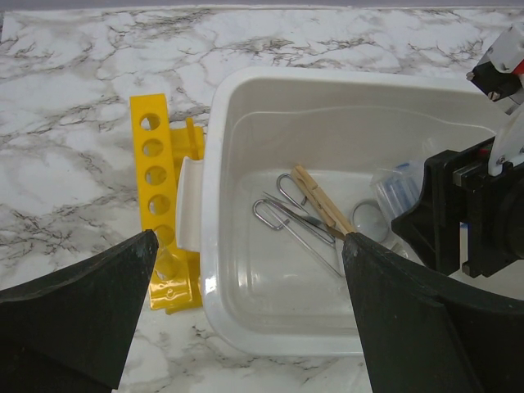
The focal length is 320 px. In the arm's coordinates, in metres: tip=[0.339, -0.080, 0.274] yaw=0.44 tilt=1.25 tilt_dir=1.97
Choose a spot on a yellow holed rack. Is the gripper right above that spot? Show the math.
Yellow holed rack: pixel (160, 146)
Where the gripper would land: (232, 292)
Error right in the picture ≈ -0.084 m
Error up in the picture ≈ 0.141 m
Picture right, in the arm's axes = (cos(yaw), sin(yaw)) = (cos(0.44), sin(0.44)) = (0.905, 0.426)
Picture up, in the arm's axes = (-sin(yaw), cos(yaw)) = (-0.426, 0.905)
Move = error right × picture right + error up × picture up = -0.084 × (0.905, 0.426) + 0.141 × (-0.426, 0.905) = (-0.136, 0.092) m
New position = tip + move = (0.339, -0.080) + (-0.136, 0.092) = (0.203, 0.012) m
Distance to move = √((-0.136)² + 0.092²) = 0.164 m
Lined up (within 0.02 m)? 0.164 ≥ 0.02, so no
